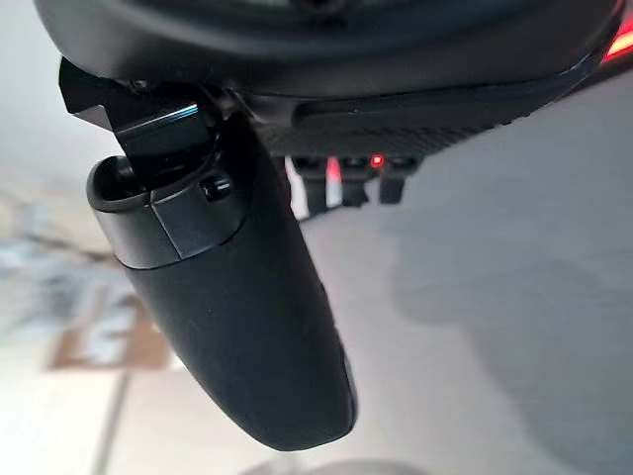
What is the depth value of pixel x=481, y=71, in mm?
53

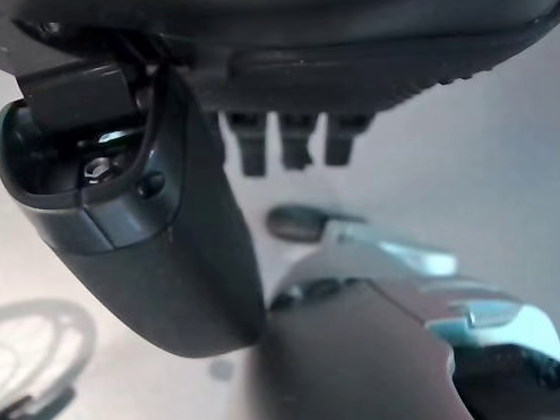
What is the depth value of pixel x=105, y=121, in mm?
61

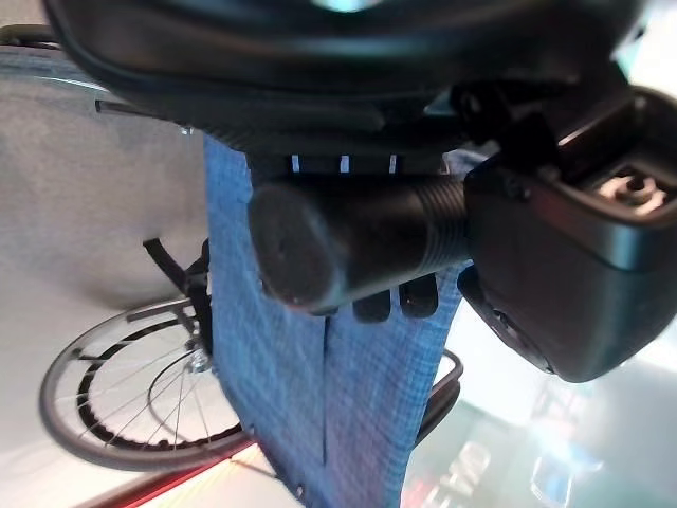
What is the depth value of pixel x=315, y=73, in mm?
52

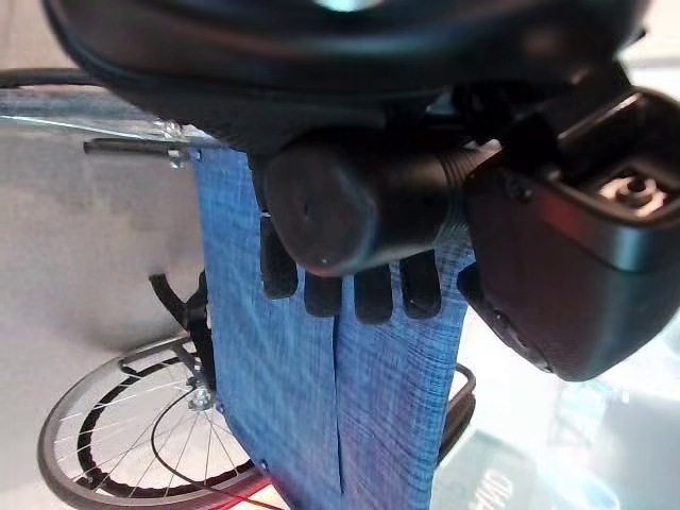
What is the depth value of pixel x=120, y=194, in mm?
624

